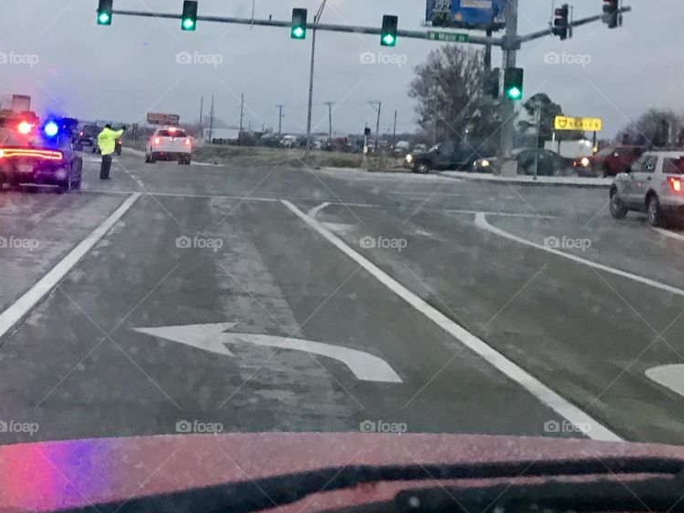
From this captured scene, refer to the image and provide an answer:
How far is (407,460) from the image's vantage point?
3.53 m

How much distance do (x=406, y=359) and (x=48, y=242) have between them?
341 inches

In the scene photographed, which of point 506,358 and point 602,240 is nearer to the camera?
point 506,358

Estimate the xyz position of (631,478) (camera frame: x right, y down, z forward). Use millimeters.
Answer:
(903, 693, 3292)

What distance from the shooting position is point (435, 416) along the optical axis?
6756mm

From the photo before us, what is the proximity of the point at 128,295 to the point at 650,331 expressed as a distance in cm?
542

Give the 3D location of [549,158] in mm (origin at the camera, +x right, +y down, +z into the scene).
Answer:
(11244, -5297, 57305)

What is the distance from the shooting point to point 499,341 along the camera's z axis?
9.67 metres

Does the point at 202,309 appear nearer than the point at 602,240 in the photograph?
Yes

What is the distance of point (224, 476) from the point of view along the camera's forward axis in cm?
325

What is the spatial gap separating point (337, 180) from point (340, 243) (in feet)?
82.0

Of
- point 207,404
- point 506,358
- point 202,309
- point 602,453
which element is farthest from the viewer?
point 202,309

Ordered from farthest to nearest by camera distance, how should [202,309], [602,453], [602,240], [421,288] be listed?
[602,240] → [421,288] → [202,309] → [602,453]

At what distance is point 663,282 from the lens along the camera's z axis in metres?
14.4

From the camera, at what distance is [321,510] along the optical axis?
2.93m

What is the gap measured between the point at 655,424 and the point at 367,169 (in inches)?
2206

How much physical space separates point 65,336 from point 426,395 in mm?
3351

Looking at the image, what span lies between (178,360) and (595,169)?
1981 inches

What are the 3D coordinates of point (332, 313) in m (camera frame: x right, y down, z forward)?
(-0.09, 0.58, 10.78)

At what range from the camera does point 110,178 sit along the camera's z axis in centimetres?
3396

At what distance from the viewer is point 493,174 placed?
167 feet

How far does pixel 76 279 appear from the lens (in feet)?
40.4

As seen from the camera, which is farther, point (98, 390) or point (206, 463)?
point (98, 390)
